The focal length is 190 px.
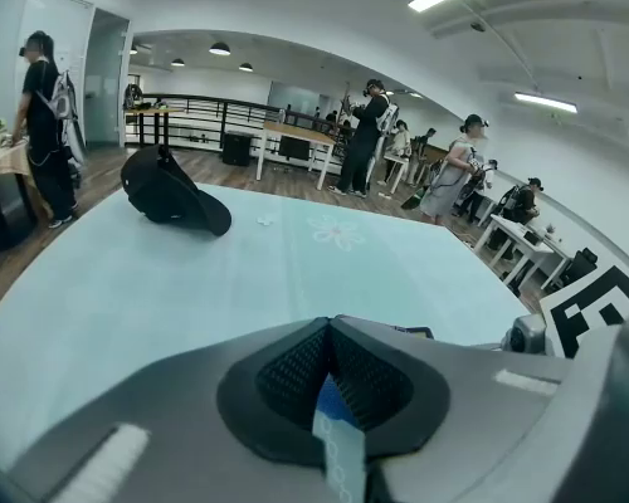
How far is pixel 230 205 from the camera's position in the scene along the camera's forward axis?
1.459ft

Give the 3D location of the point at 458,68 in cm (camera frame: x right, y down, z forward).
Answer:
(292.0, -364.1, 213.8)

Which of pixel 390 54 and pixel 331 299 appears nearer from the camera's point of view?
pixel 331 299

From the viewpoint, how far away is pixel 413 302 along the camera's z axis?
0.337 m

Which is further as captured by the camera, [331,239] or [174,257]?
[331,239]

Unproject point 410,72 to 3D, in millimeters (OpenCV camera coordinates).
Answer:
(1751, -3254, 2296)

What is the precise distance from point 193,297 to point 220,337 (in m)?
0.073

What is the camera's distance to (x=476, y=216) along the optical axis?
373.7cm

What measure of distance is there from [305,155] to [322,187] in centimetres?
125.3

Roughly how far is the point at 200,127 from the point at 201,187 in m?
3.801

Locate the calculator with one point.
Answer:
(415, 331)

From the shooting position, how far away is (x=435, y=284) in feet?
1.292

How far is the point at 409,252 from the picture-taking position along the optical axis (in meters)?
0.480

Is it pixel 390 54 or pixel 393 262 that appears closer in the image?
pixel 393 262

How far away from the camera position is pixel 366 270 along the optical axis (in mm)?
379

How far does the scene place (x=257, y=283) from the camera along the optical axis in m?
0.293

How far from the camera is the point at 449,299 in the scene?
362 millimetres

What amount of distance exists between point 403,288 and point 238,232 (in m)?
0.354
